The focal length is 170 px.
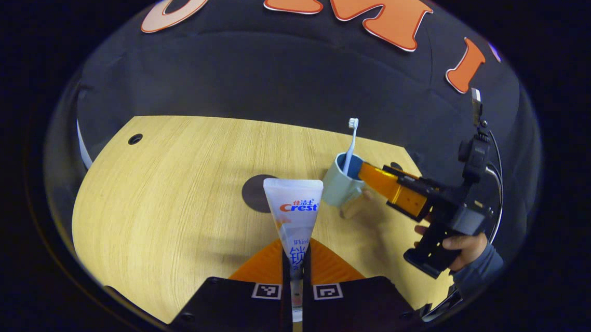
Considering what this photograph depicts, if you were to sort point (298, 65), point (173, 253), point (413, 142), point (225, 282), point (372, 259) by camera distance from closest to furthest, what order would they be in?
point (225, 282) < point (173, 253) < point (372, 259) < point (298, 65) < point (413, 142)

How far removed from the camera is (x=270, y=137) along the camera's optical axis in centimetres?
45.8

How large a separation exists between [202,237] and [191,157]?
0.221m

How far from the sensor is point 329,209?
0.330 meters

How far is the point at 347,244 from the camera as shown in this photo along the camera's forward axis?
10.81 inches

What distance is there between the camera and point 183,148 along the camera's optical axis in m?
0.357

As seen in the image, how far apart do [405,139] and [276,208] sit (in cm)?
63.1

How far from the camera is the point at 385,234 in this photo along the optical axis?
0.302m

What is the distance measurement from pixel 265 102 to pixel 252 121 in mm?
82

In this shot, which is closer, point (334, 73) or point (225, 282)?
point (225, 282)

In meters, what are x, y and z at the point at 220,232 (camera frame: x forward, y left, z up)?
(0.238, 0.126, -0.127)

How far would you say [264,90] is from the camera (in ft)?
1.401

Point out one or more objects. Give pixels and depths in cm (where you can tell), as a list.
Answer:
- pale blue-green cup [340, 184]
- white toothbrush [348, 160]
- white toothpaste tube [293, 206]: 10.6 cm
- wooden desktop [171, 186]: 27.4 cm
- dark round coaster [253, 193]

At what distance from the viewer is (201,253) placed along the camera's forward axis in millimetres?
202

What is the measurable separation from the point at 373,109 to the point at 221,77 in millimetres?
464

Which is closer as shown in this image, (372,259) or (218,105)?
(372,259)

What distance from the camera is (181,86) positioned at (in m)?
0.371

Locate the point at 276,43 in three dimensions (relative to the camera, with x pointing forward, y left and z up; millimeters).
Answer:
(303, 47, 347)
